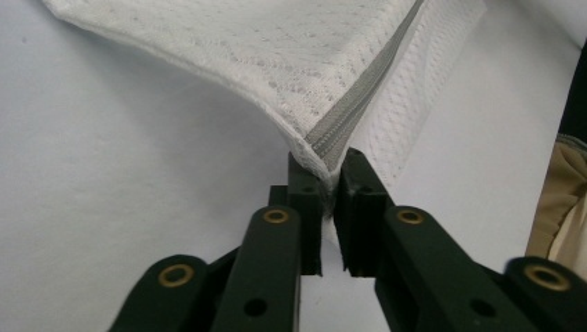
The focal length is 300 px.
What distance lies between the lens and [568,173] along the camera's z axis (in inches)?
9.14

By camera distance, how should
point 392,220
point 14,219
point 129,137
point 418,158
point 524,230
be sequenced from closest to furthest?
1. point 392,220
2. point 14,219
3. point 129,137
4. point 418,158
5. point 524,230

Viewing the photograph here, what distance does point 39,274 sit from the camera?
8.8 centimetres

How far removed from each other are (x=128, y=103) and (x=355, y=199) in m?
0.092

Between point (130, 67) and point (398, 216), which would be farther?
point (130, 67)

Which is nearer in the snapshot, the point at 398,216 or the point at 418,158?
the point at 398,216

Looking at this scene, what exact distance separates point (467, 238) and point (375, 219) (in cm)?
12.7

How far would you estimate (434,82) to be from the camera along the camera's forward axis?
19.7 centimetres

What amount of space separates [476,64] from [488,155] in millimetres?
78

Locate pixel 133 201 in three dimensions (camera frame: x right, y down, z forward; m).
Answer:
(-0.055, 0.012, 0.104)

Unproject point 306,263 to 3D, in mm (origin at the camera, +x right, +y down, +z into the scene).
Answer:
(4, 26, 78)

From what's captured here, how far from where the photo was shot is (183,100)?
4.79 inches

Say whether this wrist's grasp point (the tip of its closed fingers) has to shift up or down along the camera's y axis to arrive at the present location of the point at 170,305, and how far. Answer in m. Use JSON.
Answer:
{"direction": "down", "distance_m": 0.017}

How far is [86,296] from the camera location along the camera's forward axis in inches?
3.56

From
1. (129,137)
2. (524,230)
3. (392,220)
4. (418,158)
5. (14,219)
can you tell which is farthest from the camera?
(524,230)

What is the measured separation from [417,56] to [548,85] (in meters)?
0.171

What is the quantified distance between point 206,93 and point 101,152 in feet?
0.150

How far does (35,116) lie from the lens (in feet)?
0.324

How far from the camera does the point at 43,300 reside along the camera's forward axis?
0.086 meters

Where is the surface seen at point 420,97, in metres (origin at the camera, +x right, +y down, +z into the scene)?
(0.079, -0.042, 0.185)

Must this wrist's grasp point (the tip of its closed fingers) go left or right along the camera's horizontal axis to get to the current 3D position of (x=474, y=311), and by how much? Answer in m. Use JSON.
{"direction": "right", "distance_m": 0.017}

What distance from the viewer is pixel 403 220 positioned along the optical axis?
0.225ft

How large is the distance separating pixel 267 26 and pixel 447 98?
0.135 m

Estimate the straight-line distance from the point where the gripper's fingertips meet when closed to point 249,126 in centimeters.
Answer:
3.9

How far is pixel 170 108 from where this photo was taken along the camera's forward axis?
0.389 feet

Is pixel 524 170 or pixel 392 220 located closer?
pixel 392 220

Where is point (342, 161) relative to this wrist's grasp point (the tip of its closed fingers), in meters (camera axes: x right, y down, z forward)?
(0.005, -0.008, -0.018)
